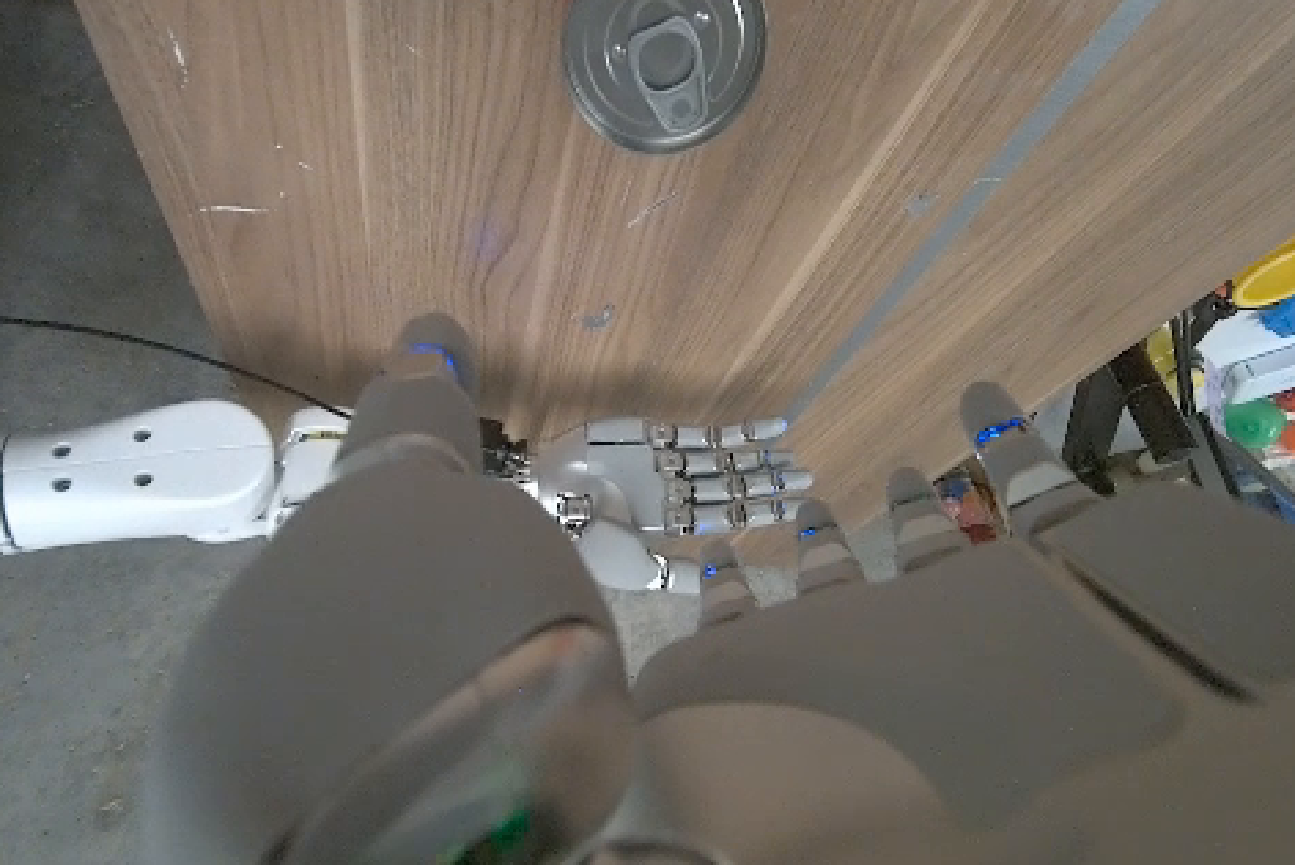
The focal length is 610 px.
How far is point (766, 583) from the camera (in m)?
0.99
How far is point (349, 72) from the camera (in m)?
0.29
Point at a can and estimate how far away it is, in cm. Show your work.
Location: (665, 9)
Edges: (563, 31), (764, 31)
Span in pixels = 764 − 563 = 201 px
True span ≈ 6.4 cm
Depth = focal length × true span ÷ span in pixels = 610 × 6.4 ÷ 201 = 19.4 cm
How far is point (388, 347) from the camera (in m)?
0.47
